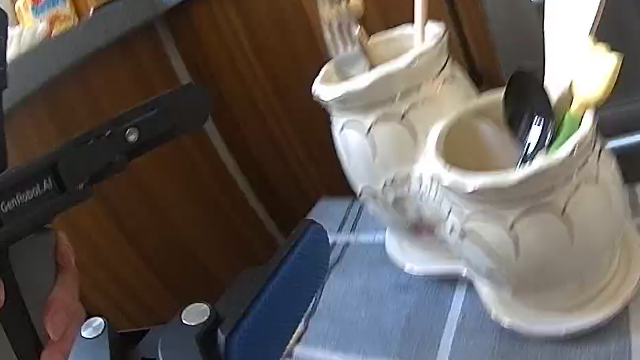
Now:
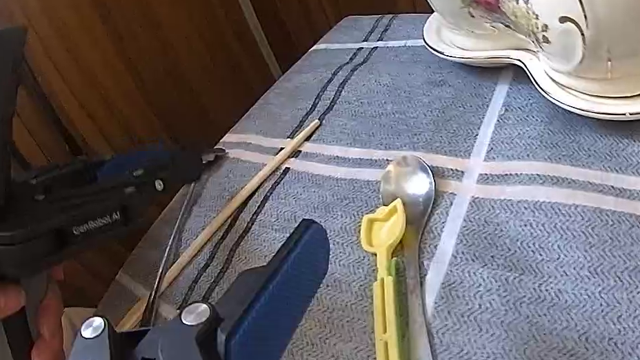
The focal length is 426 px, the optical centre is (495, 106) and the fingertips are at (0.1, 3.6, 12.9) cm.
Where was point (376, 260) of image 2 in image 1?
out of view
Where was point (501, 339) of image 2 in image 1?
out of view
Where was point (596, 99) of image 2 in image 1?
[536, 315]
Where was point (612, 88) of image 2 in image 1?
[549, 305]
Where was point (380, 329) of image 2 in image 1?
out of view
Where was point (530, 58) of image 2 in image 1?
[476, 278]
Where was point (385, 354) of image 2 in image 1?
out of view
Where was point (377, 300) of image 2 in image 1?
out of view
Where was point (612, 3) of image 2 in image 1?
[528, 262]
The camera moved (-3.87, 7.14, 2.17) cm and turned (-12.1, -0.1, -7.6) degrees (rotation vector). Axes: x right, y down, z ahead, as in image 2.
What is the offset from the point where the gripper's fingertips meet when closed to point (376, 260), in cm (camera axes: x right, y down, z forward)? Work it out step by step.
Same point in image 1: out of view, so can't triangulate
Estimated depth ~ 17.4 cm
Right of the camera ~ -5.2 cm
Down from the camera ~ 6.8 cm
From the fingertips = (right, down, depth) - fingertips = (-5.2, 6.8, 17.4) - (0.1, 3.6, 12.9) = (-5.3, 3.2, 4.5) cm
Between the fingers? no
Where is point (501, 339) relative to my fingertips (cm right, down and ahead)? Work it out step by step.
Same point in image 1: out of view, so can't triangulate
Estimated depth ~ 13.8 cm
Right of the camera ~ 0.2 cm
Down from the camera ~ 8.5 cm
From the fingertips = (right, down, depth) - fingertips = (0.2, 8.5, 13.8) - (0.1, 3.6, 12.9) = (0.1, 4.9, 0.9) cm
Between the fingers? no
